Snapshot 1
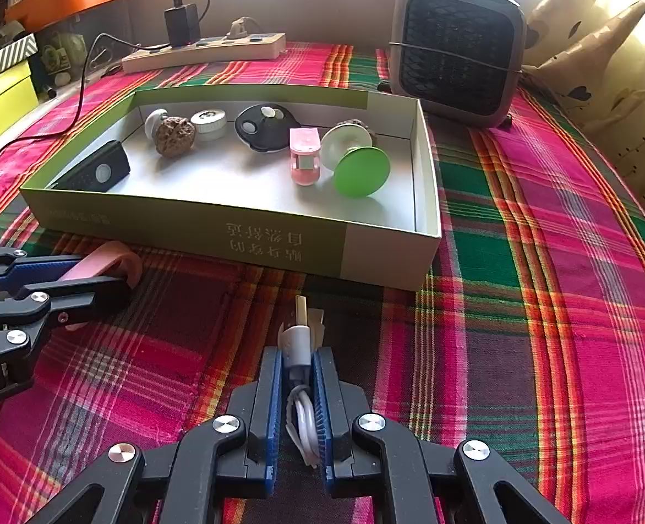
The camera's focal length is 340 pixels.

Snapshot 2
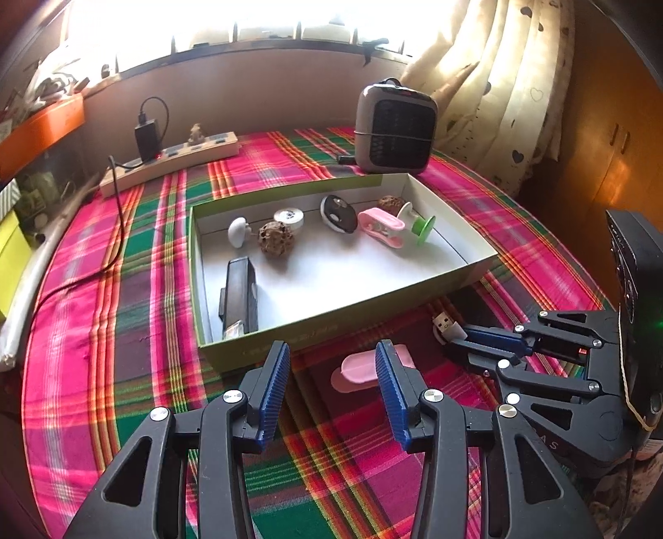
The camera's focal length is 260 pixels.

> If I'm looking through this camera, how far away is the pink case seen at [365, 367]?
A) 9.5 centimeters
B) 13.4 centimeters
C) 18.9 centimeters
B
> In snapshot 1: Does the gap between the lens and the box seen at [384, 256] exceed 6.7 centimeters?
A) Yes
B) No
A
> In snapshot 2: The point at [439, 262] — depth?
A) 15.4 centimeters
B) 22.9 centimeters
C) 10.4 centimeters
B
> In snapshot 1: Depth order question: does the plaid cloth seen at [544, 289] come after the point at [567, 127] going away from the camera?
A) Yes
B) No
B
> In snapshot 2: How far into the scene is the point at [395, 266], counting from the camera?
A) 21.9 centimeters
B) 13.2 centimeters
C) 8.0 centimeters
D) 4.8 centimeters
A
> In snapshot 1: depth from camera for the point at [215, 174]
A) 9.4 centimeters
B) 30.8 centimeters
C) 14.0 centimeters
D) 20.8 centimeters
D
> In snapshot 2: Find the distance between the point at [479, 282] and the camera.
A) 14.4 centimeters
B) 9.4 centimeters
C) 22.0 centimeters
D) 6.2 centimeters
C
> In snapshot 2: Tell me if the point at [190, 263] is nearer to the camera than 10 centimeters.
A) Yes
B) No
B
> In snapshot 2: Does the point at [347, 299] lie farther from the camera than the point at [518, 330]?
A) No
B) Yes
B
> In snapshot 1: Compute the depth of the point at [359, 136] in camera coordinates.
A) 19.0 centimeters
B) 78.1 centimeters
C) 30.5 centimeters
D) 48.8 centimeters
A
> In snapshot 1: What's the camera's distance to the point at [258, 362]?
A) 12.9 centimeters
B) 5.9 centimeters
A
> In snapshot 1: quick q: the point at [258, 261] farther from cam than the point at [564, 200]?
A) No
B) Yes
A
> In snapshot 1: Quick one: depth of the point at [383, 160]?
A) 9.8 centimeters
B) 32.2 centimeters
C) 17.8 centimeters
C
